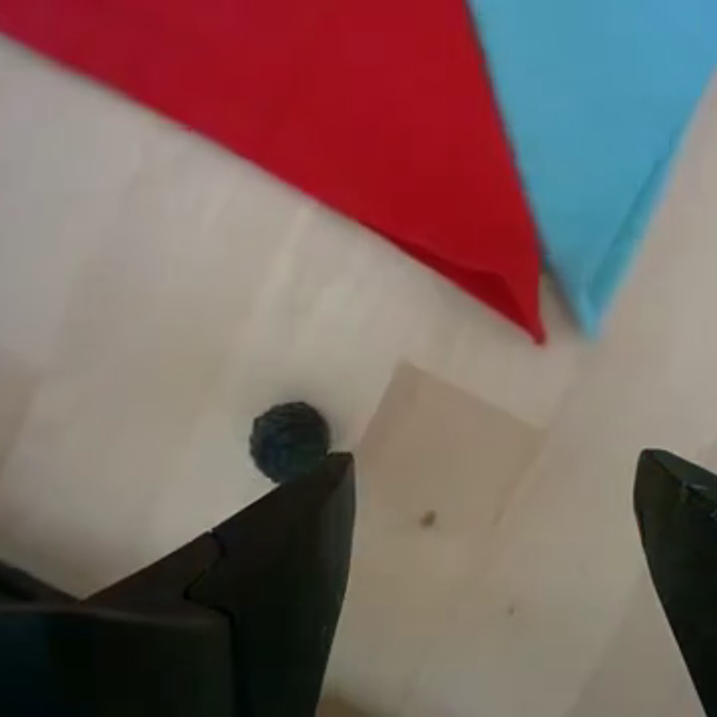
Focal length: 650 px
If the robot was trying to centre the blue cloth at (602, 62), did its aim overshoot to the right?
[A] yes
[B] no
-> B
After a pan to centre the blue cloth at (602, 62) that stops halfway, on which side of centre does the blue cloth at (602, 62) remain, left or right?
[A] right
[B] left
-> A
